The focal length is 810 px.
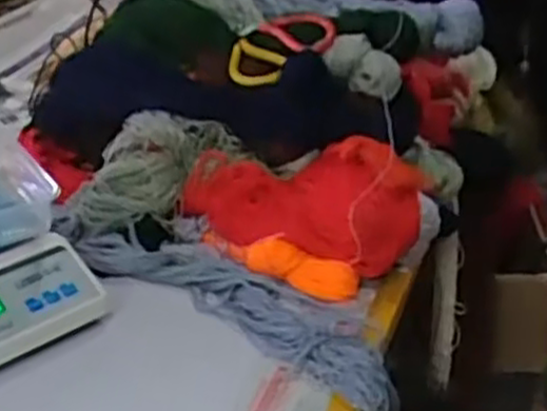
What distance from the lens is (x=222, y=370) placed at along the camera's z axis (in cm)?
62.8

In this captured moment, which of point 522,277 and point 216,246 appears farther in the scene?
point 522,277

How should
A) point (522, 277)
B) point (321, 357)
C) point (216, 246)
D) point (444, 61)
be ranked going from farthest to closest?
point (522, 277), point (444, 61), point (216, 246), point (321, 357)

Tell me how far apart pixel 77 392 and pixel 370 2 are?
1.653ft

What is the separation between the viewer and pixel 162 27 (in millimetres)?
855

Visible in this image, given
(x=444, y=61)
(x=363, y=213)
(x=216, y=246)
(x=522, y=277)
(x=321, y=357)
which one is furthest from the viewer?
(x=522, y=277)

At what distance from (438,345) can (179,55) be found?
1.416 ft

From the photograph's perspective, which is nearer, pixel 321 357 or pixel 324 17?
pixel 321 357

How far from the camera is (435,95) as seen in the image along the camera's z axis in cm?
86.1

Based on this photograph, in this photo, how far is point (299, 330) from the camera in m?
0.649

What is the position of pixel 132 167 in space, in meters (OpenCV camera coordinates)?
(-0.142, -0.038, 0.813)

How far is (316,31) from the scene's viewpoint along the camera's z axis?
85.4cm

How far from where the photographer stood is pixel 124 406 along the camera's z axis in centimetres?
59.5

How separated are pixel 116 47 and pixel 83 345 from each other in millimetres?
356

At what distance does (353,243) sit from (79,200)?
29.9 cm

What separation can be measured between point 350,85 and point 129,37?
0.787 feet

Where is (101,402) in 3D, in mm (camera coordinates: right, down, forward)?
(-128, 147, 597)

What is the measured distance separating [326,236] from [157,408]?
0.221m

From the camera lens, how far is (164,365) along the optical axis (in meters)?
0.632

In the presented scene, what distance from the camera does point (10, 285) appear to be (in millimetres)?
664

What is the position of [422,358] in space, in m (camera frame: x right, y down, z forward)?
(0.178, 0.184, 0.979)

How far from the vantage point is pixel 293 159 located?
79.1cm

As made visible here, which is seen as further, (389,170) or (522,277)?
(522,277)
